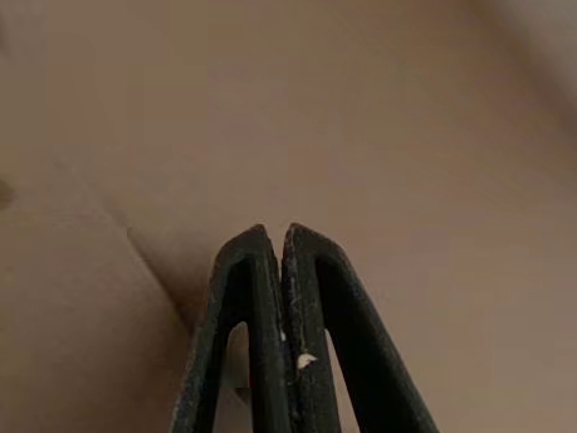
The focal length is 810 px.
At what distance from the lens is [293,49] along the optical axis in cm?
15.8

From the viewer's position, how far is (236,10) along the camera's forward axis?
15.4cm

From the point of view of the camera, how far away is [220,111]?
140mm

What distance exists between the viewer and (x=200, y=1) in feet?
0.488
